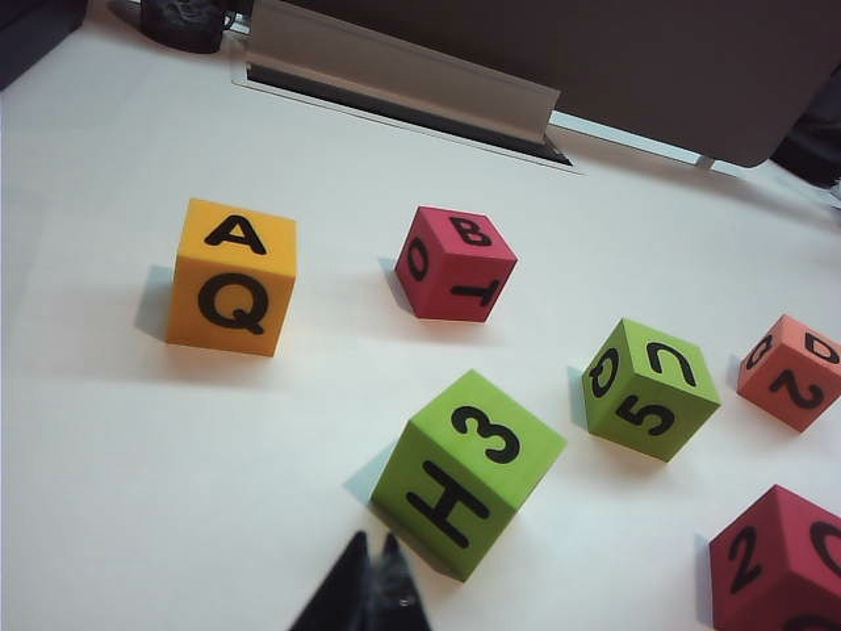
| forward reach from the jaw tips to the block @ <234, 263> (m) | 0.175 |
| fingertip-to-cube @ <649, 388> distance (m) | 0.253 |
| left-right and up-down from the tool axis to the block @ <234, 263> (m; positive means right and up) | (-0.079, -0.027) |
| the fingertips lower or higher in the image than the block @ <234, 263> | lower |
